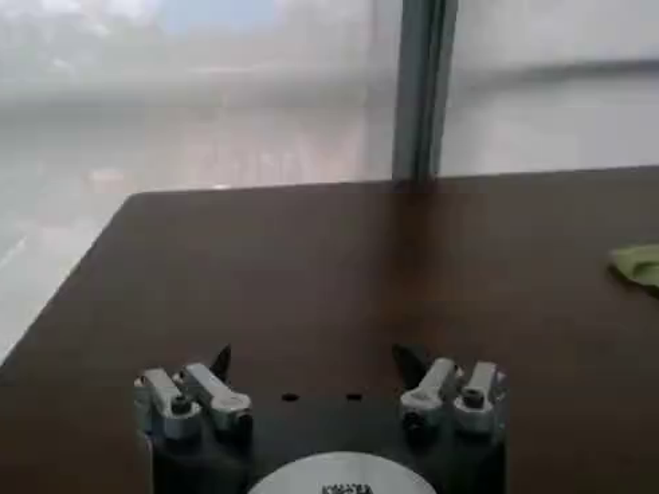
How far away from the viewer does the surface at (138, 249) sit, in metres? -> 0.559
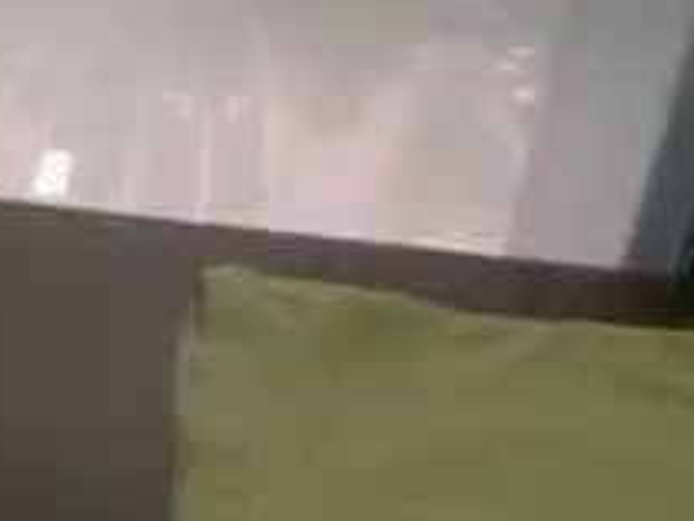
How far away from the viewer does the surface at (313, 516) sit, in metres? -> 0.362
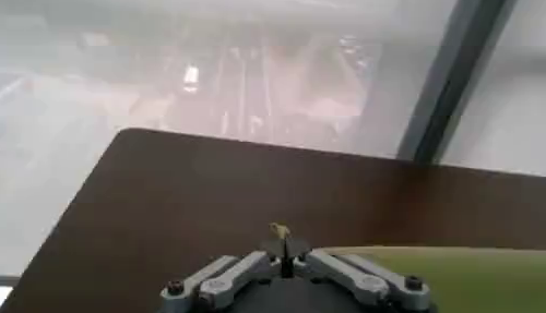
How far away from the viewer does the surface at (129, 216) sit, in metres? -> 0.369
